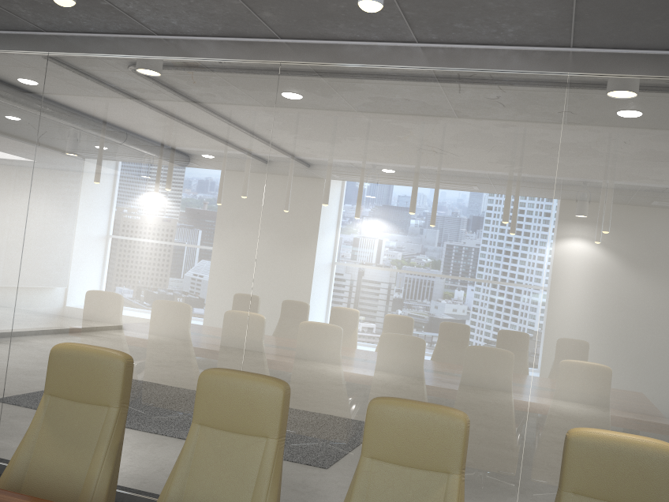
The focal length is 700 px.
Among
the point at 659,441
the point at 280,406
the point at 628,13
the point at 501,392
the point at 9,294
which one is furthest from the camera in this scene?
the point at 9,294

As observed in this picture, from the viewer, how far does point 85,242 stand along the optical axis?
5479 mm

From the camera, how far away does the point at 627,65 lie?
4.33 meters

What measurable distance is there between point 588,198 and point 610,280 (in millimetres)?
535

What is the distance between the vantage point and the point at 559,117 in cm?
447

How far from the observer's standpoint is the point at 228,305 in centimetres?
508

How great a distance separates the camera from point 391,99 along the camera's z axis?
4.81 meters

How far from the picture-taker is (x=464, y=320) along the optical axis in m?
4.56

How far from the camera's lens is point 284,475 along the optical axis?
4.87 metres

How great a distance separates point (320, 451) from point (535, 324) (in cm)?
169

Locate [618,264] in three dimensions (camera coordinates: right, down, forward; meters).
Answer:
(1.77, 0.09, 4.30)

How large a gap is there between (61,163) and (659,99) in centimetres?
436

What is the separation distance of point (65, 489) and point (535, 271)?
9.71ft

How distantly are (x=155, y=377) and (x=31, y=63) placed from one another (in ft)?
8.94

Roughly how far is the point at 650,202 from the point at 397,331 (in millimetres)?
1799

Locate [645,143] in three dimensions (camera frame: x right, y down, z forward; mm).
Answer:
(1937, -671, 4298)

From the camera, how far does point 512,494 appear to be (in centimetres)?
440

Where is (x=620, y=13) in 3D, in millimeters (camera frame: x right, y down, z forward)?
(1576, -1306, 3823)

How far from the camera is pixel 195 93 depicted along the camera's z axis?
527cm

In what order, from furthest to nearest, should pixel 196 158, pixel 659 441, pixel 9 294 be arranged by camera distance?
pixel 9 294 > pixel 196 158 > pixel 659 441

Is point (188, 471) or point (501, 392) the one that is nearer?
point (188, 471)

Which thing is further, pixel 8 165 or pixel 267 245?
pixel 8 165

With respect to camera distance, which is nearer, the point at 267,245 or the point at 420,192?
the point at 420,192
